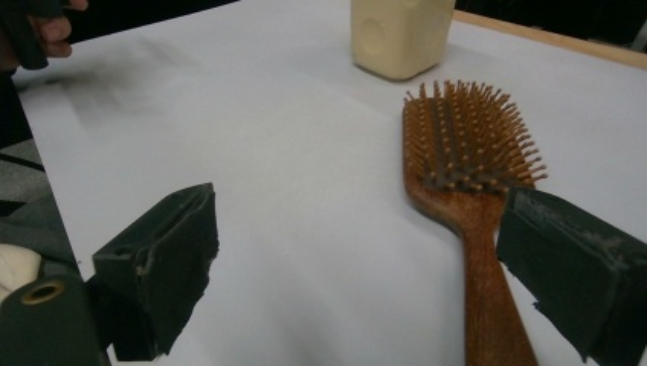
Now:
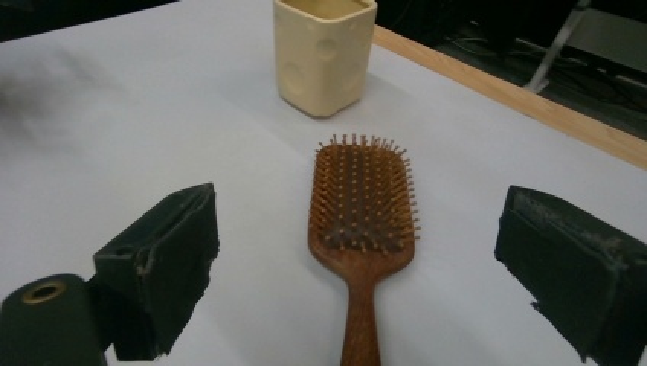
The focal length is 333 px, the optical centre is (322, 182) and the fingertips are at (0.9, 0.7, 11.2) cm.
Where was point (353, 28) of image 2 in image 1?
out of view
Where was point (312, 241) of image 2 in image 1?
[410, 185]
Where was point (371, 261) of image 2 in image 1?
[486, 204]
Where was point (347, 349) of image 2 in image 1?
[472, 298]
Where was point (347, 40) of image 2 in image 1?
out of view
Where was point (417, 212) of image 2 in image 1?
[537, 152]
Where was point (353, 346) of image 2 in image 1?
[480, 293]
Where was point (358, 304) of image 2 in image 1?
[479, 248]
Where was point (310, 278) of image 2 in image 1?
[410, 227]
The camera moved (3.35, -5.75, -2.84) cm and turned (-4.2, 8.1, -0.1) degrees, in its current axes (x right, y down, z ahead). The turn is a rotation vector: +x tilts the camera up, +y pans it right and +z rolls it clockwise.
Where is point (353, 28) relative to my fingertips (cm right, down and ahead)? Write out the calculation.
In image 1: out of view, so can't triangulate
Depth ~ 30.2 cm
Right of the camera = (x - centre x) * depth / focal length = (353 - 322) * 30.2 / 333 = 2.8 cm
Down from the camera = (y - centre y) * depth / focal length = (28 - 182) * 30.2 / 333 = -14.0 cm
Offset = (right, down, depth) - fingertips = (2.8, -14.0, 30.2) - (0.9, 0.7, 11.2) = (1.9, -14.7, 19.0) cm
Between the fingers? no
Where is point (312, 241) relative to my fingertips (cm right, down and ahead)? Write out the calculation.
In image 1: (410, 185)
Lens distortion: small
With the camera's turn undone = (410, 185) rotated by (4.2, -8.1, 0.1) degrees = (361, 161)
Disparity in y = 161 - 241 = -80 px
Pixels from centre = 161 - 182 = -21 px
Depth = (focal length * move down - pixels from centre * move ahead) / disparity = (333 * (-5.75) - (-21) * (-2.84)) / (-80) = (-1914.75 - 59.64) / (-80) = -1974.39 / (-80) = 24.7 cm
Right of the camera = (x - centre x) * depth / focal length = (312 - 322) * 24.7 / 333 = -0.7 cm
Down from the camera = (y - centre y) * depth / focal length = (241 - 182) * 24.7 / 333 = 4.4 cm
Offset = (right, down, depth) - fingertips = (-0.7, 4.4, 24.7) - (0.9, 0.7, 11.2) = (-1.6, 3.7, 13.5) cm
Between the fingers? no
